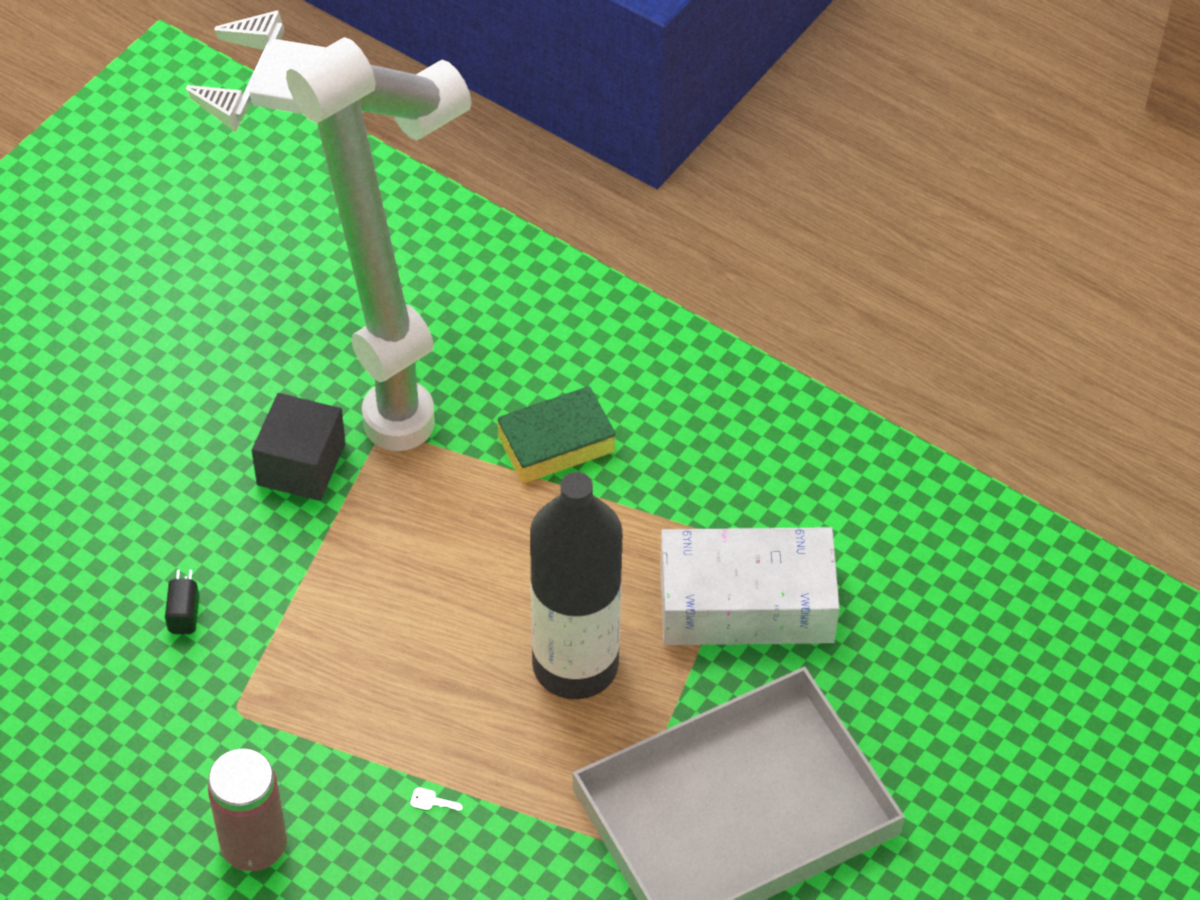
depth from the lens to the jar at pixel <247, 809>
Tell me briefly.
About 2.53 meters from the camera.
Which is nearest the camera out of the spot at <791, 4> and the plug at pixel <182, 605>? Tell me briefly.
Looks like the plug at pixel <182, 605>.
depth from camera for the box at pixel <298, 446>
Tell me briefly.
Roughly 2.84 meters from the viewpoint.
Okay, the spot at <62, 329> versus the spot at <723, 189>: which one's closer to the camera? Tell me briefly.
The spot at <62, 329>, I think.
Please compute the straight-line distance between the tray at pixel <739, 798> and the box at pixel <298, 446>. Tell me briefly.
Roughly 0.59 meters.
